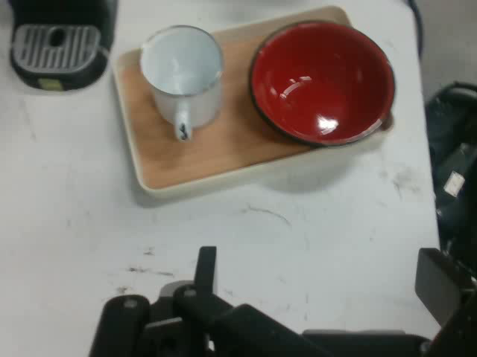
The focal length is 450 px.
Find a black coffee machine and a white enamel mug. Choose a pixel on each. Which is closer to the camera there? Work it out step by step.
Black coffee machine: pixel (56, 37), depth ≈ 53.8 cm
White enamel mug: pixel (182, 74), depth ≈ 48.4 cm
Comparison: 48.4 < 53.8
Closer to the camera: white enamel mug
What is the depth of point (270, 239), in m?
0.480
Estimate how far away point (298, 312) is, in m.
0.455
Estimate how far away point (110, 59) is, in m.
0.551
